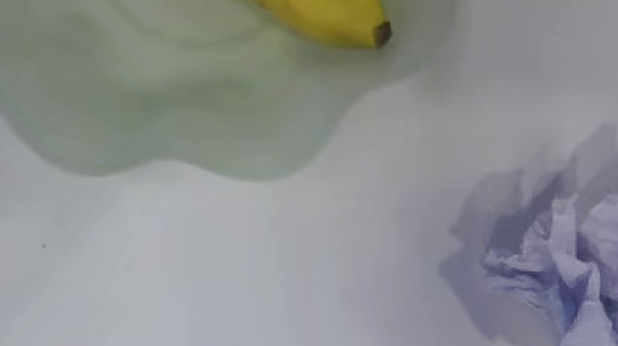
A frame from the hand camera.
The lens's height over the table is 11.7 inches.
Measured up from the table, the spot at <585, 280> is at 1.9 inches.
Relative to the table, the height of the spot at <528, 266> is 1.2 inches.
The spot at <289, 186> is 0.0 inches above the table.
